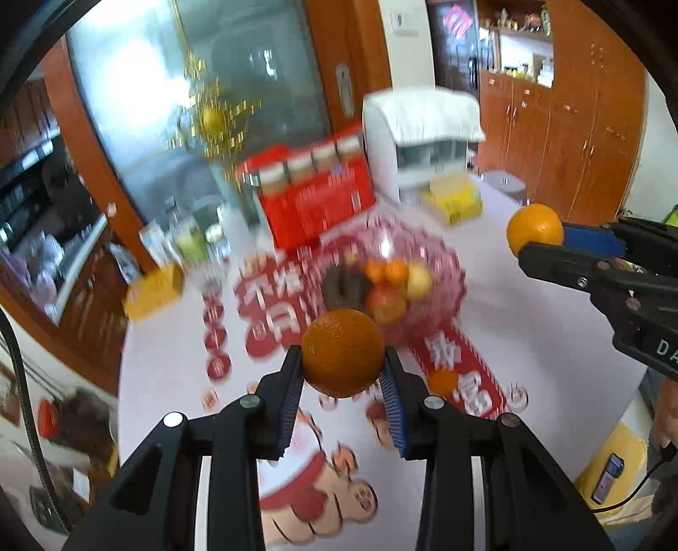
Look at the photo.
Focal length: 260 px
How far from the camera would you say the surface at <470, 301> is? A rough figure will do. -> The camera is 0.43 meters from the surface at <470, 301>.
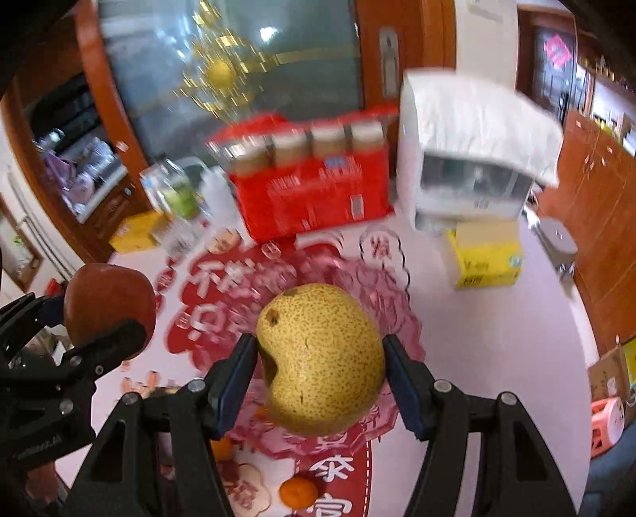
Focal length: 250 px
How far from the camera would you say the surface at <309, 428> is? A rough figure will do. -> The camera is 0.08 meters from the surface at <309, 428>.
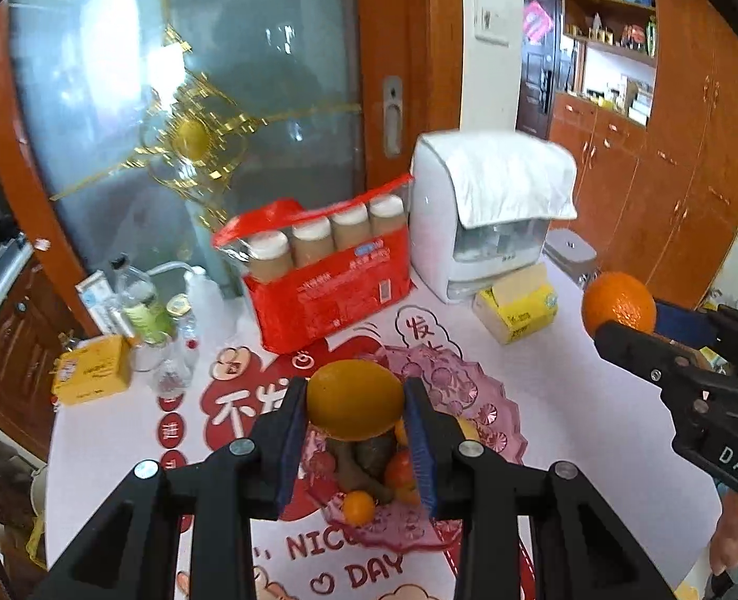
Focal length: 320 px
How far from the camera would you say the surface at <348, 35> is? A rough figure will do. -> The camera is 0.41 meters from the surface at <348, 35>.
